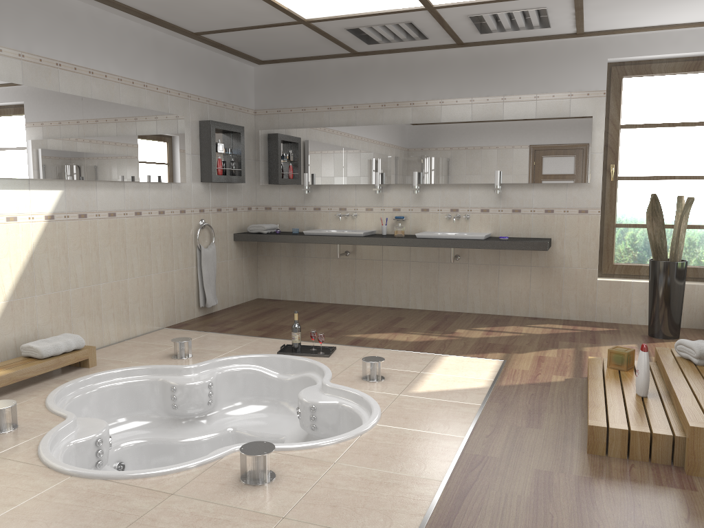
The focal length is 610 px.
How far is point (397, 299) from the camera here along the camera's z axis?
6.45 m

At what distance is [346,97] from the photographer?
642 centimetres

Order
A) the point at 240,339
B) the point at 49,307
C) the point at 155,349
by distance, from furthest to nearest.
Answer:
the point at 240,339, the point at 155,349, the point at 49,307

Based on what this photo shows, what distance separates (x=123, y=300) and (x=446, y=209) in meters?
3.18

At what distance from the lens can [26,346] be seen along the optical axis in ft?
13.0

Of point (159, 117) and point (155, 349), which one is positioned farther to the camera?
point (159, 117)

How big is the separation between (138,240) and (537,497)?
153 inches

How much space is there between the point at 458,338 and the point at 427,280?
1.30 metres

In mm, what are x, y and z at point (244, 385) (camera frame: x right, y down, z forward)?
(-783, 883, 4436)

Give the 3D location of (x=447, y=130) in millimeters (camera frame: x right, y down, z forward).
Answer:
(936, -1315, 5994)

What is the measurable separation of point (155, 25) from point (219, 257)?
2.28 meters

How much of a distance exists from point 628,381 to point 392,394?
135 cm

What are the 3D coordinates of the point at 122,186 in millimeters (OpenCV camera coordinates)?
(-1859, -625, 4929)

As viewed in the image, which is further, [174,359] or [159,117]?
[159,117]

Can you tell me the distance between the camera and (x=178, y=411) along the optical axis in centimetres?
409

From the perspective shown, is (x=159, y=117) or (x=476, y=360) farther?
(x=159, y=117)

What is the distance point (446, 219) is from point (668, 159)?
6.85ft

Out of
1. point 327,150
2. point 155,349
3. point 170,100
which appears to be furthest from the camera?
point 327,150

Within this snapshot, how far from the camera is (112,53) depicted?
4774 millimetres

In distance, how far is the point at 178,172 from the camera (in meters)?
5.47

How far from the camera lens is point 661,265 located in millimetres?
5001

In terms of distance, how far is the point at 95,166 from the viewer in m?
4.55

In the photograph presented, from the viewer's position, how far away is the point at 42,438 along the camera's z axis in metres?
3.02
